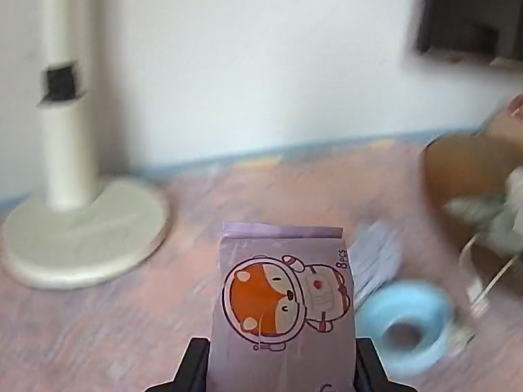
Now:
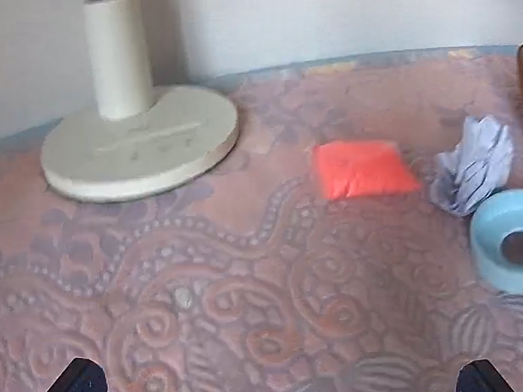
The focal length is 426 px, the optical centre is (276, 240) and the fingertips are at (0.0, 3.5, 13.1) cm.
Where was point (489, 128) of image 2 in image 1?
[379, 230]
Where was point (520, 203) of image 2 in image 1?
[404, 296]
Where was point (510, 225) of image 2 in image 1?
[392, 317]
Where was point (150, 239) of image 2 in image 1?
[91, 319]
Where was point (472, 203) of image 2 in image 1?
[360, 297]
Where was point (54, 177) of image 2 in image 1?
[12, 257]
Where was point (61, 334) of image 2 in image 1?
out of view
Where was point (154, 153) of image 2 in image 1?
[96, 244]
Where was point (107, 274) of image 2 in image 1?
[56, 346]
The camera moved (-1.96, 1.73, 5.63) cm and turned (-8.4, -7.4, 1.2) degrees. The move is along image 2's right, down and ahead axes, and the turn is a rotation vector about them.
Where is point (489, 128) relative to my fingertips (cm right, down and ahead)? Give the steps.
Match in image 1: (379, 230)
Lens distortion: too large to triangulate
Depth by eye: about 23.8 cm
Right of the camera: about 13.4 cm
Down from the camera: about -7.1 cm
From the fingertips = (right, down, depth) - fingertips = (13.4, -7.1, 23.8) - (0.0, 3.5, 13.1) = (13.4, -10.6, 10.7) cm
Would closing now pinch that exact spot? no
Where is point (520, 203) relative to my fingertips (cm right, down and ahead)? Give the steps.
Match in image 1: (404, 296)
Lens distortion: too large to triangulate
Depth by eye: about 23.7 cm
Right of the camera: about 15.4 cm
Down from the camera: about -2.4 cm
From the fingertips = (right, down, depth) - fingertips = (15.4, -2.4, 23.7) - (0.0, 3.5, 13.1) = (15.4, -5.9, 10.6) cm
Would closing now pinch that exact spot? no
